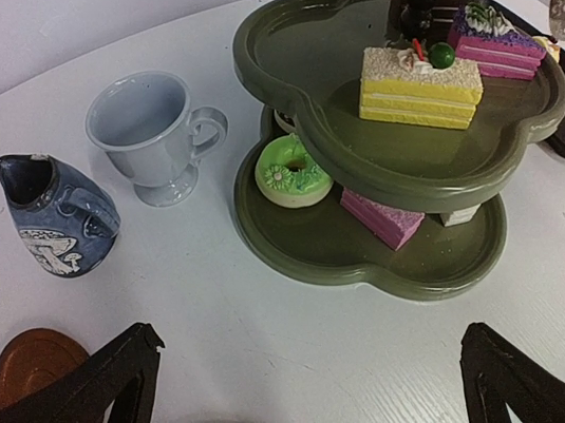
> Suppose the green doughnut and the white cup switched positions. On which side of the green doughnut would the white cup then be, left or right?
Right
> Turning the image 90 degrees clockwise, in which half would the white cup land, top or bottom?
Top
